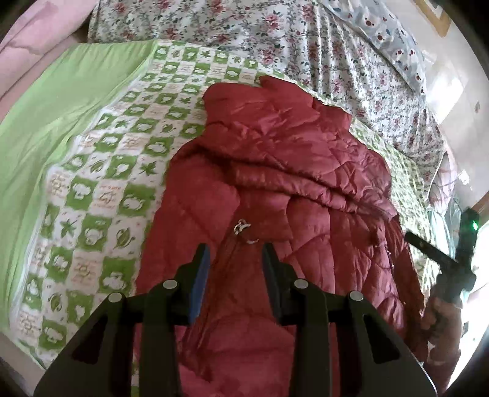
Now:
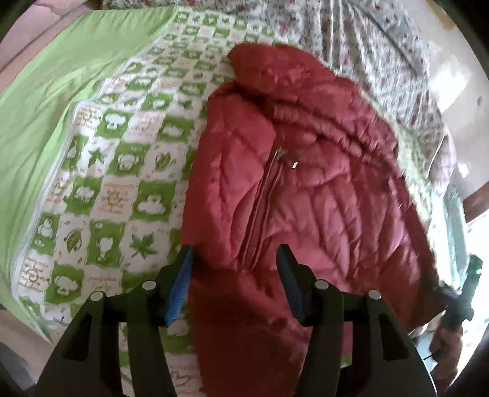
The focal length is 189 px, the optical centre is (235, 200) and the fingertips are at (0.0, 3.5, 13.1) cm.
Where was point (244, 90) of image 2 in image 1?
[206, 150]
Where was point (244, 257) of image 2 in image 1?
[188, 340]
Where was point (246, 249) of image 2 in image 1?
[190, 334]
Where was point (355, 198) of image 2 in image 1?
[332, 261]
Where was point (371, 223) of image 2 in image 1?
[350, 285]
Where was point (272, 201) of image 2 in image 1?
[222, 286]
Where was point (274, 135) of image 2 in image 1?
[237, 205]
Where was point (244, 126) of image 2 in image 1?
[200, 200]
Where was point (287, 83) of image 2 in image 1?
[256, 136]
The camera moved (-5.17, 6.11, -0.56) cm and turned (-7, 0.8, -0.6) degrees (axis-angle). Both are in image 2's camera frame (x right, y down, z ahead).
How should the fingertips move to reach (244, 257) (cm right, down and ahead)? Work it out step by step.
Match in image 1: (188, 340)
Lens distortion: too large to triangulate
Depth by eye ≈ 14.4 cm
Right of the camera ≈ 0.7 cm
Down from the camera ≈ 4.5 cm
From the fingertips = (right, down, depth) − fingertips = (0.7, 4.5, 14.4) − (0.0, 3.5, 13.1) = (0.7, 1.0, 1.3) cm
Would the fingertips close on that exact spot? maybe
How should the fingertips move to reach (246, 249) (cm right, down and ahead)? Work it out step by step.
Match in image 1: (190, 334)
Lens distortion: too large to triangulate
Depth by eye ≈ 14.8 cm
Right of the camera = (x − centre x) × depth / focal length = (246 − 235) × 14.8 / 189 = 0.9 cm
Down from the camera = (y − centre y) × depth / focal length = (249 − 200) × 14.8 / 189 = 3.8 cm
From the fingertips = (right, down, depth) − fingertips = (0.9, 3.8, 14.8) − (0.0, 3.5, 13.1) = (0.9, 0.3, 1.7) cm
Would the fingertips close on that exact spot? no
